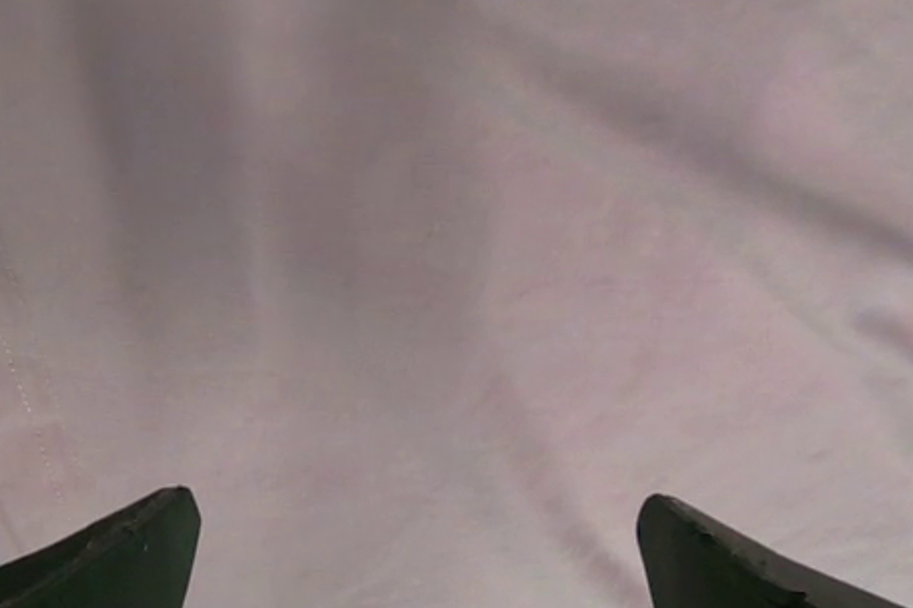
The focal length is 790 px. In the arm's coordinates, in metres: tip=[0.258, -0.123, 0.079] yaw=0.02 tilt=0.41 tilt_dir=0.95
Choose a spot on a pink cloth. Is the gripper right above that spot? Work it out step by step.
Pink cloth: at (438, 241)
Going straight down, the gripper lands at: (352, 349)
Offset right in the image ≈ 0.023 m
Offset up in the image ≈ 0.029 m
Image right, in the arm's axes = (cos(yaw), sin(yaw)) = (cos(0.02), sin(0.02)) = (1.000, 0.020)
Image up, in the arm's axes = (-sin(yaw), cos(yaw)) = (-0.020, 1.000)
Move = offset right · image right + offset up · image up = 0.023 · (1.000, 0.020) + 0.029 · (-0.020, 1.000) = (0.022, 0.029) m
Target = tip + move = (0.258, -0.123) + (0.022, 0.029) = (0.280, -0.094) m
Length of the move = √(0.022² + 0.029²) = 0.036 m
Lined up (within 0.02 m)? 0.036 ≥ 0.02, so no
